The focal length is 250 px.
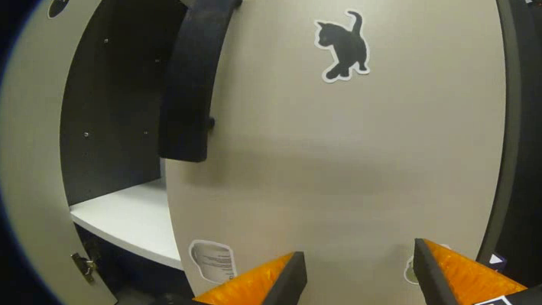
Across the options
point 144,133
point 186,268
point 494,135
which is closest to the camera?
point 494,135

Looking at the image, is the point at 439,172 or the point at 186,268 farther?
the point at 186,268

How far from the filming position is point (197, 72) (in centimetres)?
13.2

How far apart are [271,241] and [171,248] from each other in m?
0.133

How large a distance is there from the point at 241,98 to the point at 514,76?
0.225 metres

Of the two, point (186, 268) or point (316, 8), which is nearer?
point (316, 8)

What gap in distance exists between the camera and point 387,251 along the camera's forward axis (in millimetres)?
153

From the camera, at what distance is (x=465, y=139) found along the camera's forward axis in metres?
0.133

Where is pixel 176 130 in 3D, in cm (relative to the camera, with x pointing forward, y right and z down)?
(13.7, -5.7, -1.4)

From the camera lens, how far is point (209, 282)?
0.189 m

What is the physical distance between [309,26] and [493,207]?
0.221 metres

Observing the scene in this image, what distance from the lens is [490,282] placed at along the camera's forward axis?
0.058 m

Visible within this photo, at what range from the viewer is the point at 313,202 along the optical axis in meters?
0.161

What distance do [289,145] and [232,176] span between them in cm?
4.8

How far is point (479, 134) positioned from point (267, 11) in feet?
0.640

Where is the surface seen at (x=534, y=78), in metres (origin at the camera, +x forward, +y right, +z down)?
(0.445, 0.931, -0.325)

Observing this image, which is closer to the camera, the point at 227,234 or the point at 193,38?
the point at 193,38

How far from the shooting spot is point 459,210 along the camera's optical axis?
0.453 ft

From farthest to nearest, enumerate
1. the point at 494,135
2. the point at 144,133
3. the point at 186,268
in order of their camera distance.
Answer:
1. the point at 144,133
2. the point at 186,268
3. the point at 494,135

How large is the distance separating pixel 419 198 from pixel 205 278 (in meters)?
0.198

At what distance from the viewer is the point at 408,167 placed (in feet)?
0.474

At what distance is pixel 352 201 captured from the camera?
15.5 cm

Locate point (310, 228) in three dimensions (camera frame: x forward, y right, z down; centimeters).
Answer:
(16.3, 2.5, 6.2)
